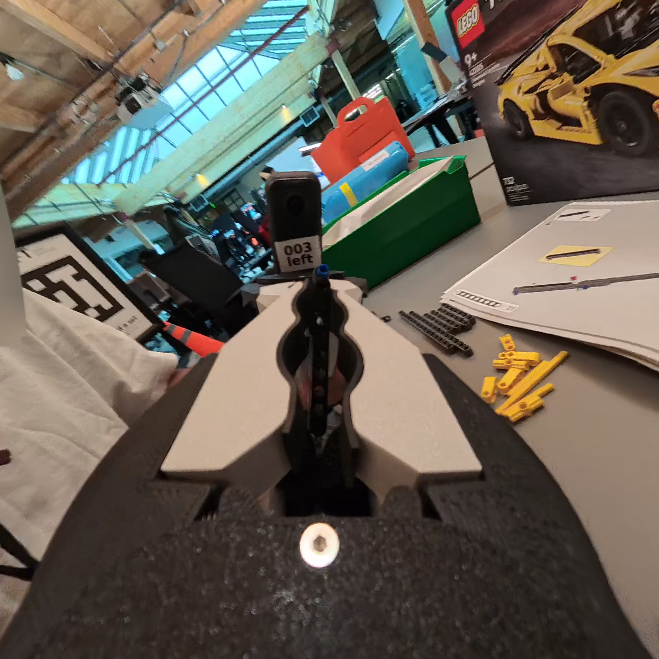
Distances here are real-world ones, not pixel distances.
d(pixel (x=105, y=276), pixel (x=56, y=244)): 10 cm
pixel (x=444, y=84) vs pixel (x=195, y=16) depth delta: 61 cm
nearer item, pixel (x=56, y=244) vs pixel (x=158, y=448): pixel (x=158, y=448)
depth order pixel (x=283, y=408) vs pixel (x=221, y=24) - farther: pixel (x=221, y=24)
